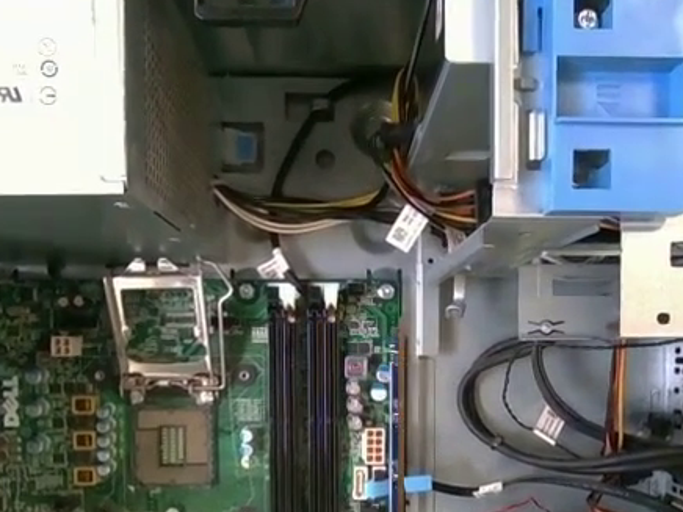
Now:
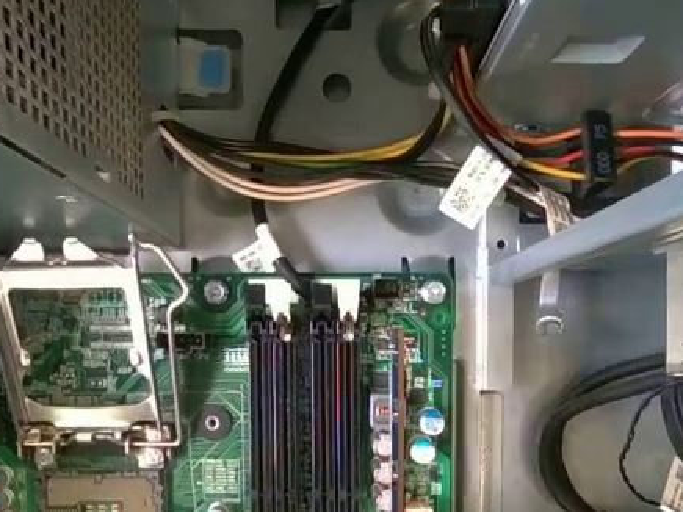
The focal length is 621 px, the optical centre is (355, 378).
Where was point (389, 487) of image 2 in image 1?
[357, 415]
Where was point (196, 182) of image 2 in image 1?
[234, 220]
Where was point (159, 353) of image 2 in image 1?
[211, 330]
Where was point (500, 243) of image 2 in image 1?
[430, 260]
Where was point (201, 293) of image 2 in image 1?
[237, 292]
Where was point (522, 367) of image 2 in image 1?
[446, 341]
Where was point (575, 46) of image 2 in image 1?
[456, 152]
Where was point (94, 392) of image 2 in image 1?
[168, 355]
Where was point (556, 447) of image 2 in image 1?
[470, 393]
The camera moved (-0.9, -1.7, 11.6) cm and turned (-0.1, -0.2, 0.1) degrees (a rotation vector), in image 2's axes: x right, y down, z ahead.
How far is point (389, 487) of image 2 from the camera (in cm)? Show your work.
Match in image 1: (357, 415)
Lens distortion: small
Corrected for the turn = (357, 415) rotated by (0.1, 0.2, -0.1) degrees = (359, 414)
Disparity in y = 414 - 487 = -73 px
Pixels from centre = 414 - 378 = 36 px
Depth = (focal length * move down - pixels from centre * move ahead) / disparity = (621 * (-1.7) - 36 * 11.6) / (-73) = (-1055.7 - 417.6) / (-73) = -1473.3 / (-73) = 20.2 cm
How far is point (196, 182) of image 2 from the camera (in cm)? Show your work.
Match in image 1: (234, 220)
Lens distortion: small
Corrected for the turn = (234, 220) rotated by (0.1, 0.2, -0.1) degrees = (236, 219)
Disparity in x = 236 - 196 = 40 px
Pixels from centre = 236 - 355 = -119 px
Depth = (focal length * move right - pixels from centre * move ahead) / disparity = (621 * (-0.9) - (-119) * 11.6) / 40 = (-558.9 - (-1380.4)) / 40 = 821.5 / 40 = 20.5 cm
